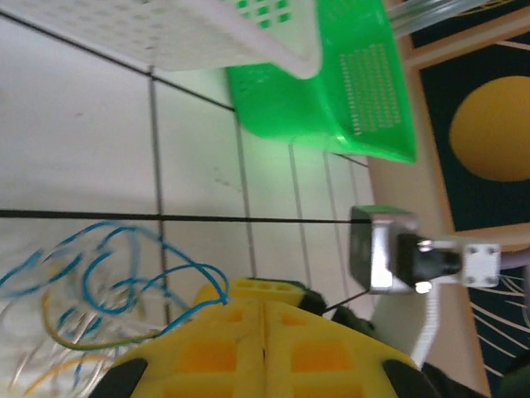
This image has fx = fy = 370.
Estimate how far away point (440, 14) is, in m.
0.679
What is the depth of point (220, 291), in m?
0.215
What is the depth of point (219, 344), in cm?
7.1
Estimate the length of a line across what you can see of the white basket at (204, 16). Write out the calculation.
Real span ≈ 17.3 cm
Opposite edges: (21, 16), (315, 16)
Span in the image = 315 − 21 = 294 px
